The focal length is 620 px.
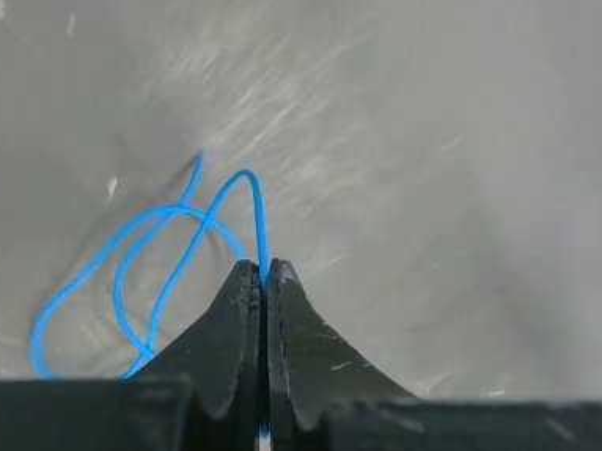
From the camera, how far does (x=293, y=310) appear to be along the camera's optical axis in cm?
10.9

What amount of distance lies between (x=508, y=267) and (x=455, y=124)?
0.254 ft

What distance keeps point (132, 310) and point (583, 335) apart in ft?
0.775

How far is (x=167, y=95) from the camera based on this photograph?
0.209 m

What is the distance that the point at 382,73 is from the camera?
0.243 metres

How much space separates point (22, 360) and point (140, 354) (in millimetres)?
41

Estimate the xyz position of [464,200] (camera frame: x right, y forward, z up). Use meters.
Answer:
(0.072, 0.276, 0.011)

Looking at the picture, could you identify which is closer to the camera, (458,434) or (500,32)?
(458,434)

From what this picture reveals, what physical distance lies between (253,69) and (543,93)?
0.139 meters

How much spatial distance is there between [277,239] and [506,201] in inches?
4.49

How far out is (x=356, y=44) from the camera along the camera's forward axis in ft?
0.772

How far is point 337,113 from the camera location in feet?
0.783

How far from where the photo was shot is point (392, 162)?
0.836ft

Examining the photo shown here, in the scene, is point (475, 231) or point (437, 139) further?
point (475, 231)

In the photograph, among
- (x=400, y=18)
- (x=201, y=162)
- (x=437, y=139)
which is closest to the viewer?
(x=201, y=162)

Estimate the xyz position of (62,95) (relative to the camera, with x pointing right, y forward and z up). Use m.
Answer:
(-0.078, 0.194, 0.043)

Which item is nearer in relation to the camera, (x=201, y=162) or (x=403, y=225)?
(x=201, y=162)

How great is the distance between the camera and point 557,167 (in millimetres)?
294

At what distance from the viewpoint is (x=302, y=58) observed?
0.745ft

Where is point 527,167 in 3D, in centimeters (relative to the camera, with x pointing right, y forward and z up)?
(10.3, 28.6, 2.7)

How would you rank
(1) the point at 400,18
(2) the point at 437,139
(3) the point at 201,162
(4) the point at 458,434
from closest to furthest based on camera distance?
(4) the point at 458,434
(3) the point at 201,162
(1) the point at 400,18
(2) the point at 437,139

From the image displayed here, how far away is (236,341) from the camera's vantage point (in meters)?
0.094
